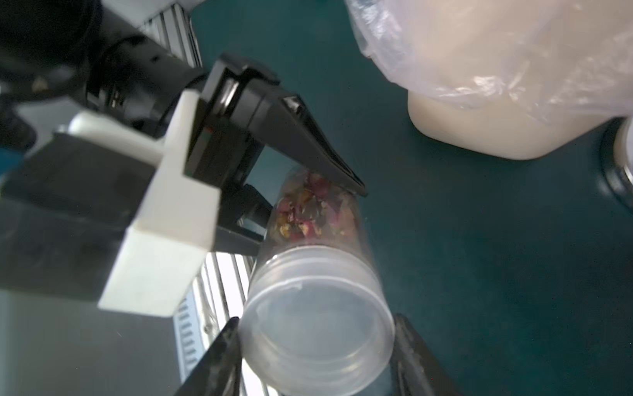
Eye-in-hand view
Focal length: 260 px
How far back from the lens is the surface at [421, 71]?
180mm
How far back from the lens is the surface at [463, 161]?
351mm
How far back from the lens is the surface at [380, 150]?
380mm
